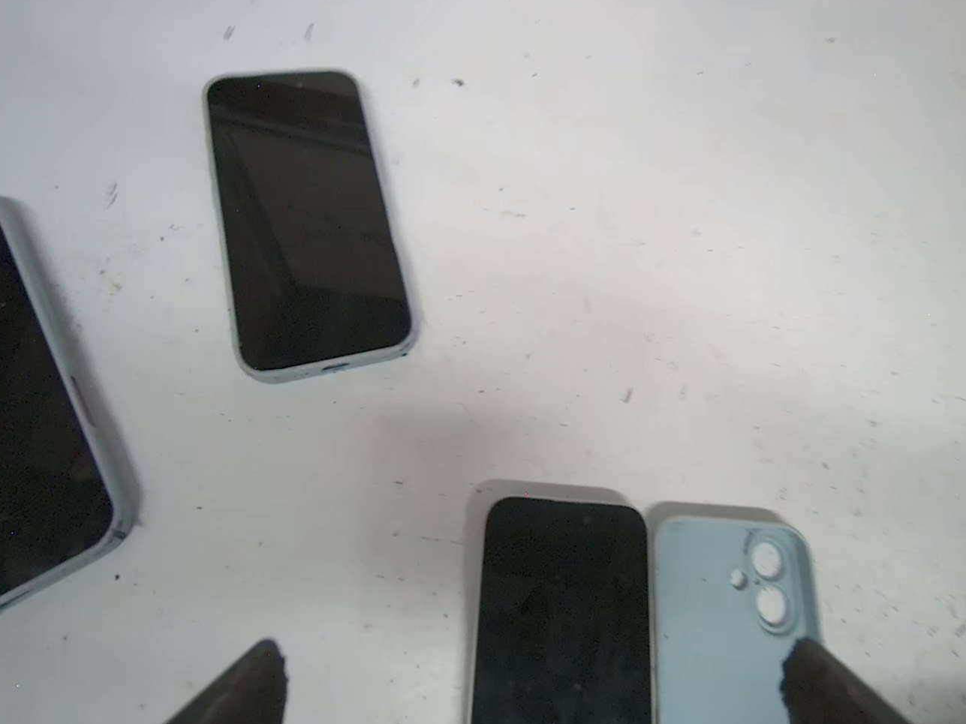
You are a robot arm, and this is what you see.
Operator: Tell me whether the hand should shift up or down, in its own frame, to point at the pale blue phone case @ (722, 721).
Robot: down
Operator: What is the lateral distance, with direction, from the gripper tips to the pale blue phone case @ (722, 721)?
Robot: right 3.1 inches
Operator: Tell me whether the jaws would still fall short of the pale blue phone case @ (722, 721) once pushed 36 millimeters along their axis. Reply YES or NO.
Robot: YES
